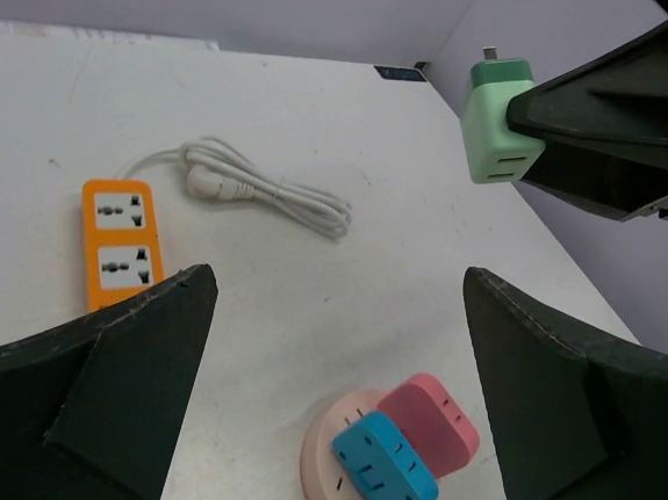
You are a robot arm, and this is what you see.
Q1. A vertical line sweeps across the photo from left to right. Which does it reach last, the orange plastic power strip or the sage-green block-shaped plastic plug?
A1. The sage-green block-shaped plastic plug.

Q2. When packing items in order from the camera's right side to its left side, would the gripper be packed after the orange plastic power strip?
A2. No.

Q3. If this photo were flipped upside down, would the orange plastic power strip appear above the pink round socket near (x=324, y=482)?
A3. No.

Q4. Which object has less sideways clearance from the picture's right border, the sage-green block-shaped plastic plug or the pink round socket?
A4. The sage-green block-shaped plastic plug.

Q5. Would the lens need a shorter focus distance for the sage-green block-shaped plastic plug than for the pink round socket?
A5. Yes.

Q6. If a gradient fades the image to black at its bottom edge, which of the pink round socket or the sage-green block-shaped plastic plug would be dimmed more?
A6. The pink round socket.

